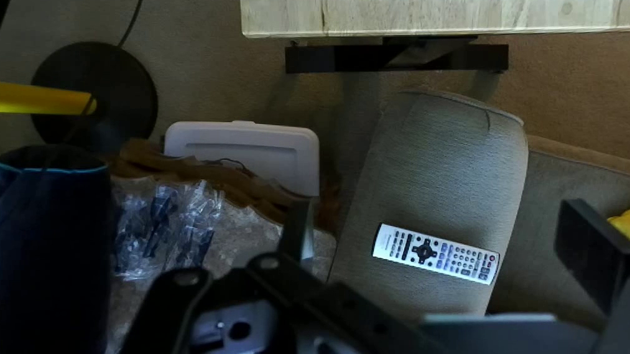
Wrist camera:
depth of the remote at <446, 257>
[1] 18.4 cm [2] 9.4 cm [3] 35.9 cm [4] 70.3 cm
4
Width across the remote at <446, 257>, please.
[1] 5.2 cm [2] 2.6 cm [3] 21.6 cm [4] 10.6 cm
1
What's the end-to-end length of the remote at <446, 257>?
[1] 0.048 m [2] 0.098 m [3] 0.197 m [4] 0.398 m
3
